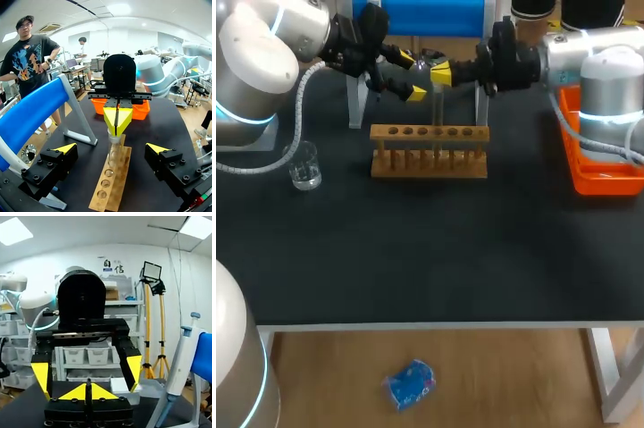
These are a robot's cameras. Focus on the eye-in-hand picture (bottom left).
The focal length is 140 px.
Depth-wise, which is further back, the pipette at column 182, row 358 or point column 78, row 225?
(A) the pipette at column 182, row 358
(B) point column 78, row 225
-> (B) point column 78, row 225
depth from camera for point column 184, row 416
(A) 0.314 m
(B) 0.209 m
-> (A) 0.314 m
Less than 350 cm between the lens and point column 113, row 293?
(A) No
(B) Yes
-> (B) Yes
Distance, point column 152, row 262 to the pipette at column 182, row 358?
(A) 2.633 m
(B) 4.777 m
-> (A) 2.633 m
